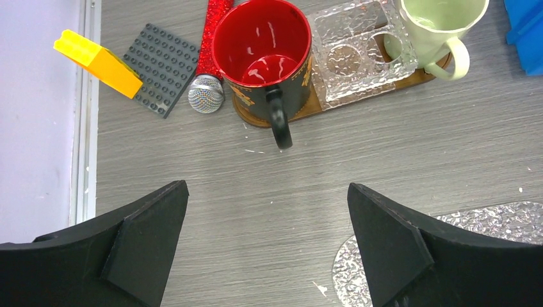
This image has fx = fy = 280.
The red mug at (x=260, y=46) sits 27 cm from the gripper's fingertips.
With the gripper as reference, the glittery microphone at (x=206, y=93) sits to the left.
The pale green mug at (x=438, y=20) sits 36 cm from the gripper's fingertips.
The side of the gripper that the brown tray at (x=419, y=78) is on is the right.
